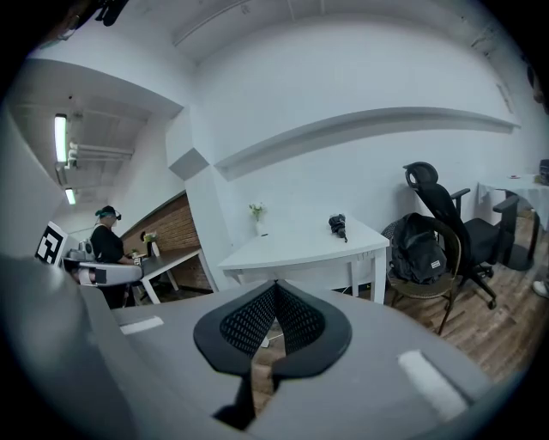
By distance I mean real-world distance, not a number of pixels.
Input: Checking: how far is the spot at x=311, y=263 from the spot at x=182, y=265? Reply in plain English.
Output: The real-world distance between the spot at x=311, y=263 and the spot at x=182, y=265 is approximately 2.106 metres.
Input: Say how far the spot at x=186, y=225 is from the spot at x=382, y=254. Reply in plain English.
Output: The segment joining the spot at x=186, y=225 and the spot at x=382, y=254 has a length of 1.953 metres.
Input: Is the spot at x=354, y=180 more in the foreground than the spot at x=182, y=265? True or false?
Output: true
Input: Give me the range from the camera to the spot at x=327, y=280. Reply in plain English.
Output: From the lens, the spot at x=327, y=280 is about 1.081 metres away.
